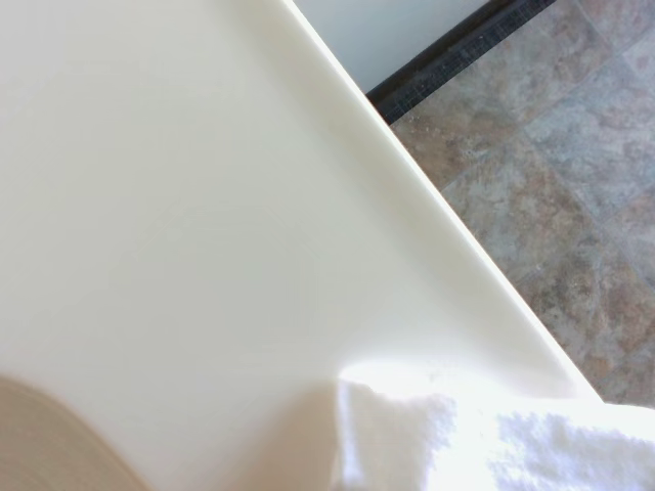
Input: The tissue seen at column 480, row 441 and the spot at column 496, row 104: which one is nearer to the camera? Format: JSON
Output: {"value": "tissue seen at column 480, row 441"}
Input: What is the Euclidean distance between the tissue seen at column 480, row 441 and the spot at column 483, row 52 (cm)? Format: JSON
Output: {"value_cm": 95.3}
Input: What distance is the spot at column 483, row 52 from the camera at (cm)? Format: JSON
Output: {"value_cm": 100.0}
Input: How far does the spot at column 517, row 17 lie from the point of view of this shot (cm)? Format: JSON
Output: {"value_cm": 100.1}
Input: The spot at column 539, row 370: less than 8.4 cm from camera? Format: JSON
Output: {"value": false}
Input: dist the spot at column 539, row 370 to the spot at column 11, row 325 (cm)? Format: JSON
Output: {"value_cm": 13.3}
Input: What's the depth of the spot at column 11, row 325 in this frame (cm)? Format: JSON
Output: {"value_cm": 15.4}
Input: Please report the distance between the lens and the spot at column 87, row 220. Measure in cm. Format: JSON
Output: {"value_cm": 15.6}
